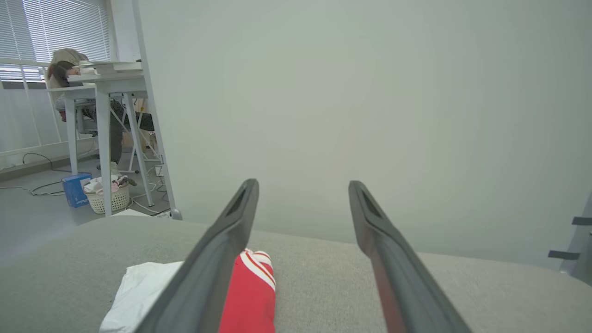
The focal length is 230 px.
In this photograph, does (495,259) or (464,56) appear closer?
(464,56)

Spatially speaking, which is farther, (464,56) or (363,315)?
(464,56)

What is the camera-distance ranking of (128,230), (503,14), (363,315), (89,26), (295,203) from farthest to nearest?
(89,26) → (295,203) → (128,230) → (503,14) → (363,315)

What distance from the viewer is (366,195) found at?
3.71 inches

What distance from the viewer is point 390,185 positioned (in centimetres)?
57.3

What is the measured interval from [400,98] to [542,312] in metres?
0.426

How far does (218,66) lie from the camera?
2.070 ft

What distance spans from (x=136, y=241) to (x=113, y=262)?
0.217 ft

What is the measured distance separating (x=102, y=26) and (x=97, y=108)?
8.435 feet

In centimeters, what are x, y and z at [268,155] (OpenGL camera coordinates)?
(-7.6, 3.0, -66.3)

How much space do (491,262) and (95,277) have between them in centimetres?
67.7

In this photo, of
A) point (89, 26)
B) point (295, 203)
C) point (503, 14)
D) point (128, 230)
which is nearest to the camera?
point (503, 14)

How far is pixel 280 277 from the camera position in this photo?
0.350m

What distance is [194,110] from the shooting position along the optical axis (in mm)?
704

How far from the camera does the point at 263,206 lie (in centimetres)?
71.4

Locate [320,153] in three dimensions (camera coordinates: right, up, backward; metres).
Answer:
(0.067, 0.034, -0.609)

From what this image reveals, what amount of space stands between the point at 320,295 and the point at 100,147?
126.2 cm

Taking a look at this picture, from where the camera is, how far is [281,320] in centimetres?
27.8

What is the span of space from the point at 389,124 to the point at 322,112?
16.3 cm

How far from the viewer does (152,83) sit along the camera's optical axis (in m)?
0.726

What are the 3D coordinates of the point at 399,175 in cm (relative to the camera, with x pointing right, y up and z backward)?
(25.7, -2.3, -55.8)

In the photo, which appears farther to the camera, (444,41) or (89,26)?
(89,26)

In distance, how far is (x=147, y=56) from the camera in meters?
0.699
